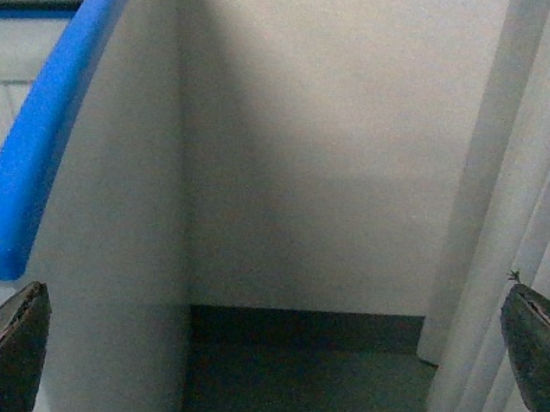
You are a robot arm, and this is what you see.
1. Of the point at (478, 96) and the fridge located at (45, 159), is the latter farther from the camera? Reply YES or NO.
NO
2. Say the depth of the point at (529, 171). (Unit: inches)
Around 24.9 inches.
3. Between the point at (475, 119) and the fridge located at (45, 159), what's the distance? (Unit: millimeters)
My estimate is 729 millimeters.
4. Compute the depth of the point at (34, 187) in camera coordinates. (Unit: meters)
The point at (34, 187) sits about 0.280 meters away.
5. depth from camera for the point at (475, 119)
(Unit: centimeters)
It's about 87.1 centimeters away.
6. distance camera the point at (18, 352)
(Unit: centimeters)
Looks like 8.4 centimeters.
